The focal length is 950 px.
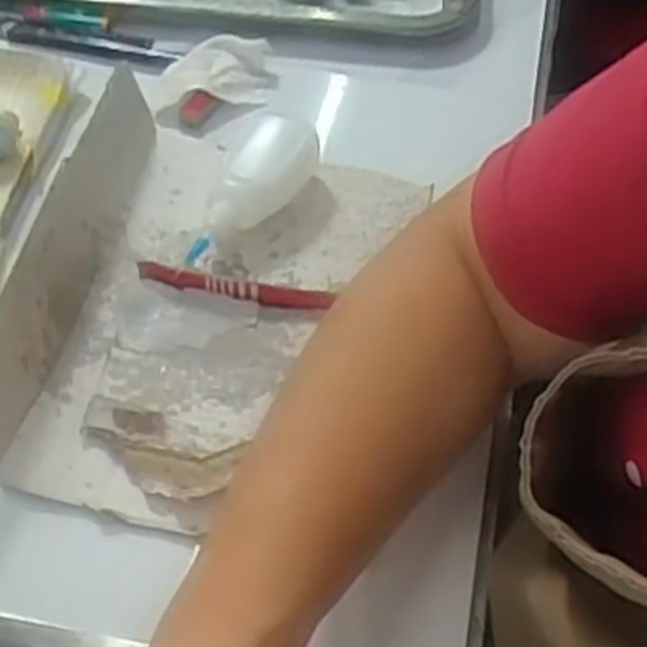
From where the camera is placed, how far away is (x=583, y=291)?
33.2cm

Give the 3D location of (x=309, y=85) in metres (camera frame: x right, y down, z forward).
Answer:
(-0.011, -0.138, 0.591)

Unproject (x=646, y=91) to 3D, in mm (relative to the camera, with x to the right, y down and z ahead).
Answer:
(95, -67, 308)

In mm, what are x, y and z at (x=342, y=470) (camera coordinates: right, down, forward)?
(6, 48, 302)

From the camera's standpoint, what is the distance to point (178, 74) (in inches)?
22.17

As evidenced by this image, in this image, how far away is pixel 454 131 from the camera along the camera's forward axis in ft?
2.019

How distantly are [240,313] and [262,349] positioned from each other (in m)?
0.022

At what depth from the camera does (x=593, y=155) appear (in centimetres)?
32.0

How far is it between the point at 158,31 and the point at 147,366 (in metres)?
0.247

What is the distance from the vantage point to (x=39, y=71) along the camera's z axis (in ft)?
1.816

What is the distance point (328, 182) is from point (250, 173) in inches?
1.90

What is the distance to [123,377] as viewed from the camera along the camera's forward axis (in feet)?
1.413

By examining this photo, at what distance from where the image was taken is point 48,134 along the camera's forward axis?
52.3 cm

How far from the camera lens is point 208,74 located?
56.3 cm

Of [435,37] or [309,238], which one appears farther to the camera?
[435,37]

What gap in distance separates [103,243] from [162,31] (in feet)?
0.577

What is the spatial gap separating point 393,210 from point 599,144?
0.676 ft

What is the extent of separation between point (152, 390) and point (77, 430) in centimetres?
4.0

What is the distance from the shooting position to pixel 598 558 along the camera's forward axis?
0.865ft
